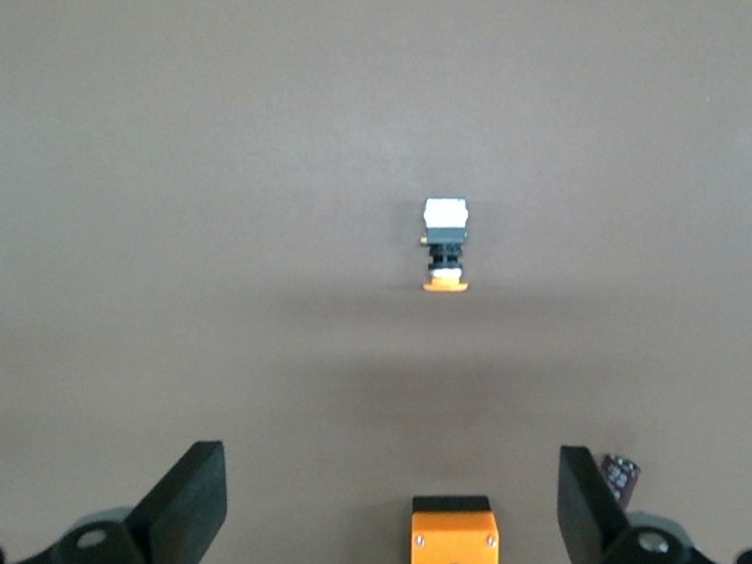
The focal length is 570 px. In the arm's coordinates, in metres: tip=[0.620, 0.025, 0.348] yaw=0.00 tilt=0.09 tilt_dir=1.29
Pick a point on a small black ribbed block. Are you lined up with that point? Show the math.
Small black ribbed block: pixel (623, 476)
Where the gripper would land: (410, 307)
Offset right in the image ≈ 0.187 m
Offset up in the image ≈ -0.152 m
Image right, in the arm's axes = (cos(yaw), sin(yaw)) = (cos(0.00), sin(0.00)) = (1.000, 0.000)
Image up, in the arm's axes = (-sin(yaw), cos(yaw)) = (0.000, 1.000)
Move = offset right × image right + offset up × image up = 0.187 × (1.000, 0.000) + (-0.152) × (0.000, 1.000) = (0.187, -0.152) m
New position = tip + move = (0.620, 0.025) + (0.187, -0.152) = (0.807, -0.127) m
Length of the move = √(0.187² + (-0.152)²) = 0.241 m
Lined up (within 0.02 m)? 0.241 ≥ 0.02, so no
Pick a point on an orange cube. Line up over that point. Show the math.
Orange cube: pixel (455, 557)
Where the gripper would land: (410, 307)
Offset right in the image ≈ 0.034 m
Offset up in the image ≈ -0.200 m
Image right, in the arm's axes = (cos(yaw), sin(yaw)) = (cos(0.00), sin(0.00)) = (1.000, 0.000)
Image up, in the arm's axes = (-sin(yaw), cos(yaw)) = (0.000, 1.000)
Move = offset right × image right + offset up × image up = 0.034 × (1.000, 0.000) + (-0.200) × (0.000, 1.000) = (0.034, -0.200) m
New position = tip + move = (0.620, 0.025) + (0.034, -0.200) = (0.654, -0.175) m
Length of the move = √(0.034² + (-0.200)²) = 0.203 m
Lined up already (within 0.02 m)? 0.203 ≥ 0.02, so no
